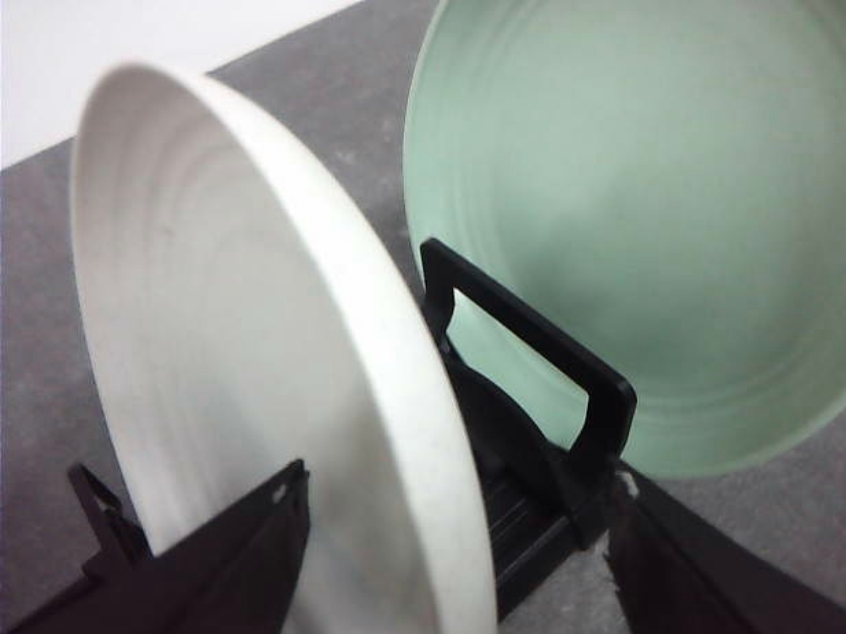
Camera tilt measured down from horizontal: 49 deg
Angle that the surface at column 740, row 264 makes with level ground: 65 deg
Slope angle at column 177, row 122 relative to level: 90 deg
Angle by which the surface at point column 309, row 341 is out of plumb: 27 deg
